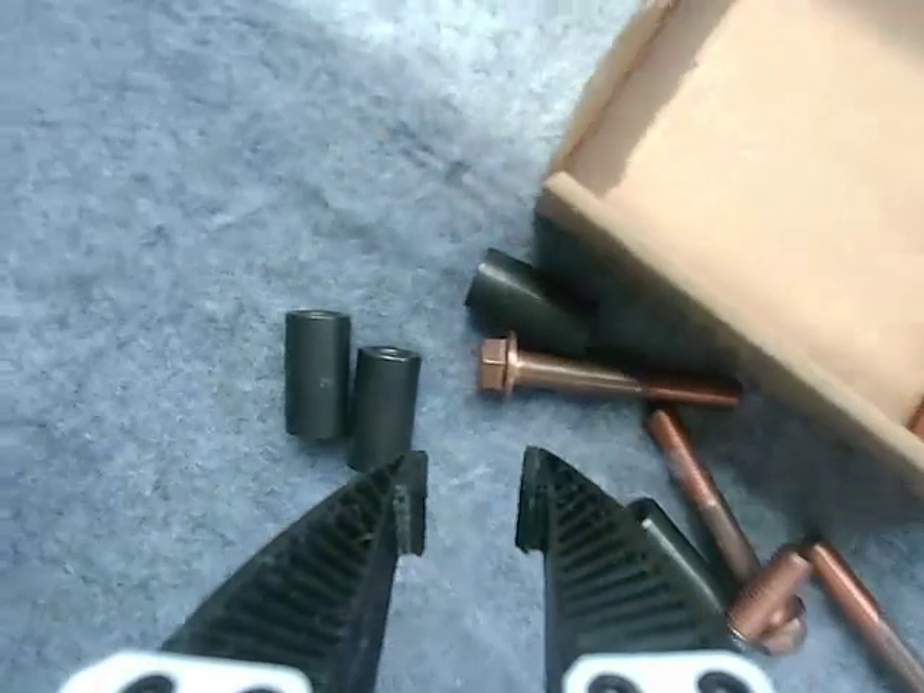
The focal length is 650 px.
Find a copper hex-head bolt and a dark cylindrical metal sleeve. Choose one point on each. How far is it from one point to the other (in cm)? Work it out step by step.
Copper hex-head bolt: at (768, 592), depth: about 17.6 cm
Dark cylindrical metal sleeve: at (386, 368), depth: about 17.8 cm
Difference across the image: about 11.9 cm
Depth difference = 17.8 - 17.6 = 0.2 cm
Distance = sqrt(difference across the image^2 + depth difference^2) = sqrt(11.9^2 + 0.2^2) = 11.9 cm
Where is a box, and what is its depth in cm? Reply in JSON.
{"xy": [739, 158], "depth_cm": 18.1}
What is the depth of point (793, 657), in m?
0.198
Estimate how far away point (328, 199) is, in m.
0.189
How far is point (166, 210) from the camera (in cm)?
19.1
